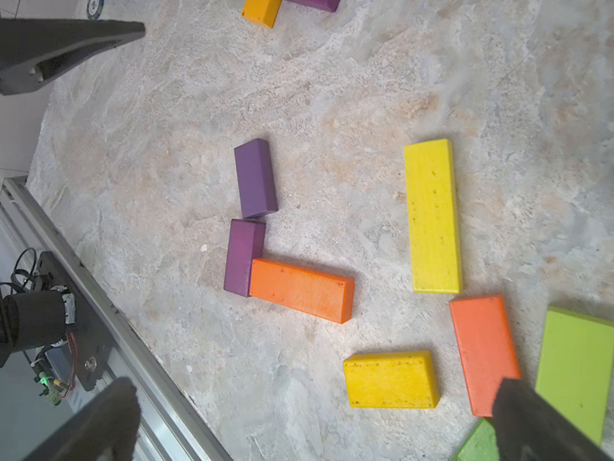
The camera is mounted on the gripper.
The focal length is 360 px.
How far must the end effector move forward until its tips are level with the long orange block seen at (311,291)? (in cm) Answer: About 15.3 cm.
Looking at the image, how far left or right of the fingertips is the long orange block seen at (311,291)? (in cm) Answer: 0.5 cm to the left.
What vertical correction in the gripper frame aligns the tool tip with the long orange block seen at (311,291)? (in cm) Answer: 10.4 cm down.
